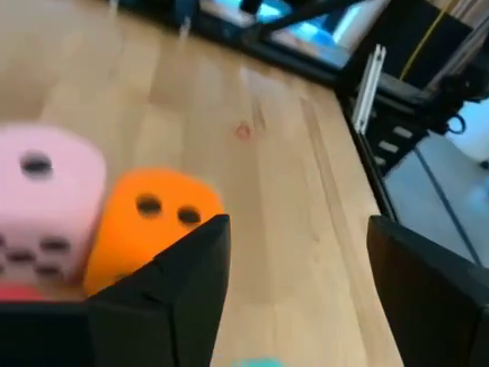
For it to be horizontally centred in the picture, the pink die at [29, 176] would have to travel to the right.
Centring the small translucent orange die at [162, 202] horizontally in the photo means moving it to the right.
